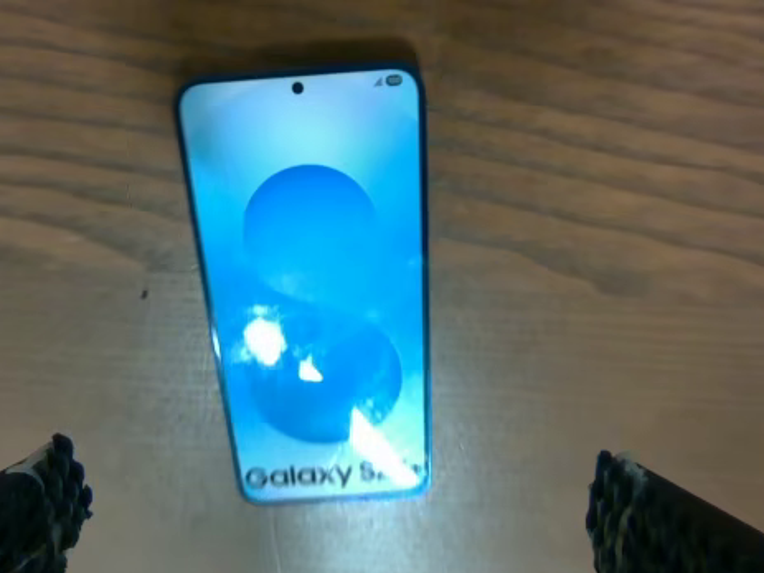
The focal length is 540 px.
forward gripper travel left to the phone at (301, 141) = 9.5 cm
the phone sideways distance from gripper = 1.1 cm left
